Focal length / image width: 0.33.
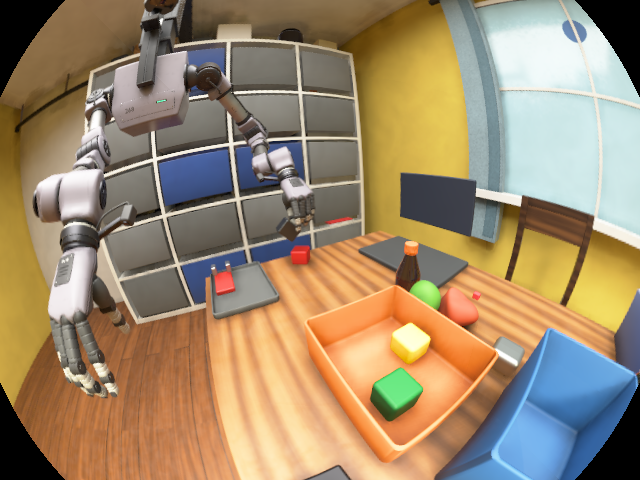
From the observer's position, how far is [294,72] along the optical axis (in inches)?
53.94

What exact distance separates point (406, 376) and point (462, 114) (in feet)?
5.617

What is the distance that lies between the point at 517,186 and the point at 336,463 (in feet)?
5.158

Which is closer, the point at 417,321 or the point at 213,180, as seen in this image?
the point at 417,321

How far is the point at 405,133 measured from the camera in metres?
1.656

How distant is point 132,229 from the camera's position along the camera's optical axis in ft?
3.724

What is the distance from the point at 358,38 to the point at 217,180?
2262 mm

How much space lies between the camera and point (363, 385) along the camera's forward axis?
24.5cm

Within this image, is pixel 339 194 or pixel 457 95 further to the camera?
pixel 339 194

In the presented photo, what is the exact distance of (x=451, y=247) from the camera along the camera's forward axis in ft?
5.051

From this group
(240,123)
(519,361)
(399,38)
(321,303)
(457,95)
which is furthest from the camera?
(399,38)

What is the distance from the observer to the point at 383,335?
0.335 m

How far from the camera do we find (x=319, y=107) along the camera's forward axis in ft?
5.161

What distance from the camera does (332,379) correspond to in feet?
0.719

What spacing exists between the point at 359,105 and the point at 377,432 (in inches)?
102.39

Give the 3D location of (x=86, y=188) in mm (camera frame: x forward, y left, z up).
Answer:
(145, 302, 67)

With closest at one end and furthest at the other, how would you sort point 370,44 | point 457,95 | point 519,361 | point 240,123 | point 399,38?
point 519,361 → point 240,123 → point 457,95 → point 399,38 → point 370,44

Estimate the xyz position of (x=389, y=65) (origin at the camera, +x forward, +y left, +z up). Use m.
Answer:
(1.485, -0.678, 1.703)

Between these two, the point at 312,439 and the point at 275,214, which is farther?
the point at 275,214

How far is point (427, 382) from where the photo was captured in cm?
22.8

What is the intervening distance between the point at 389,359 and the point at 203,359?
1305 mm

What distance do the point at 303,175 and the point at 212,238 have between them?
893mm

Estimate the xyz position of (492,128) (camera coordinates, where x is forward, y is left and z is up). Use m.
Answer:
(0.877, -1.082, 0.699)
